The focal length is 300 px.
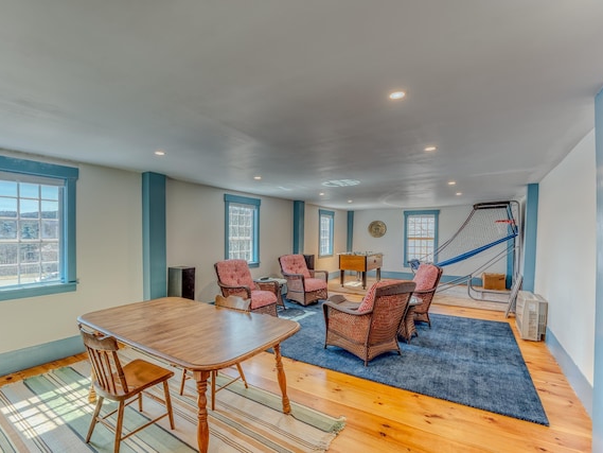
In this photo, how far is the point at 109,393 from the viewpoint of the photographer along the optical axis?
6.07 feet

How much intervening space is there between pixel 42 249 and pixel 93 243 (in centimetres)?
51

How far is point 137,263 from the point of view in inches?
164

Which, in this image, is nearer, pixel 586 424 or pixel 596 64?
pixel 596 64

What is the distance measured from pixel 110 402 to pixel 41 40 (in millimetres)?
2726

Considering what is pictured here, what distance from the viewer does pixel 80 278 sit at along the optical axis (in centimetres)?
355

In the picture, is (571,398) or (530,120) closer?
(530,120)

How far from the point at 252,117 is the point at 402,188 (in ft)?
13.3

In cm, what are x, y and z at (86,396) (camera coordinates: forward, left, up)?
(262, 194, -153)

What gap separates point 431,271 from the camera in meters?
4.61

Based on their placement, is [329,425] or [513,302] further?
[513,302]

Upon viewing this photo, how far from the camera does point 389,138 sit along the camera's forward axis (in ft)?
8.91

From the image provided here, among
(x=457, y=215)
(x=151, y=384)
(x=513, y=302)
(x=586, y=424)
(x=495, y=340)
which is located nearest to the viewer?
(x=151, y=384)

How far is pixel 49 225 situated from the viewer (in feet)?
11.0

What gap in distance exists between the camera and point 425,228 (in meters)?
9.49

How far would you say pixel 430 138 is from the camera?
2725mm

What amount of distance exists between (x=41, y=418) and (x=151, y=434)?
38.0 inches

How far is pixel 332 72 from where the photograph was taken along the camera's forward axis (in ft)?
5.21

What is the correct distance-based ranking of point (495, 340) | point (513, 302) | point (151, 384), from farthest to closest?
point (513, 302) → point (495, 340) → point (151, 384)

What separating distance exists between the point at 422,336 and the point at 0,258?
5.21m

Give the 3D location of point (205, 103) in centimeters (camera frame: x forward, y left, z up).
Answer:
(193, 63, 80)

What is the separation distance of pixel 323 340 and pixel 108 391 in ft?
9.22

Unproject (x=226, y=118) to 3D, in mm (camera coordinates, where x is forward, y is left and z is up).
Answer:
(2186, 557, 797)
